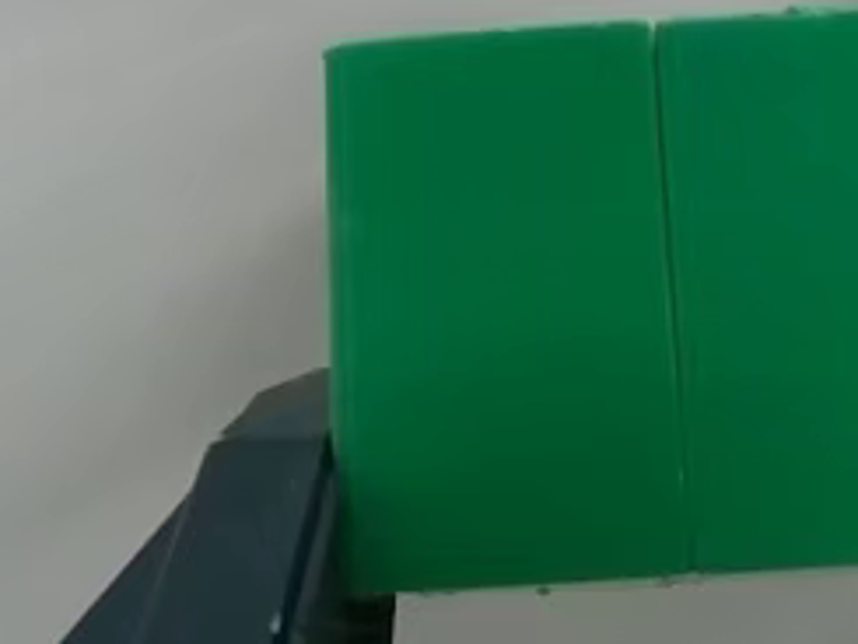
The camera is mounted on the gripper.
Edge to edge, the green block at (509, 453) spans 2cm.
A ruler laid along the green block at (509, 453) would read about 3cm.
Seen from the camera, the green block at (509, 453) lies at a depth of 8cm.
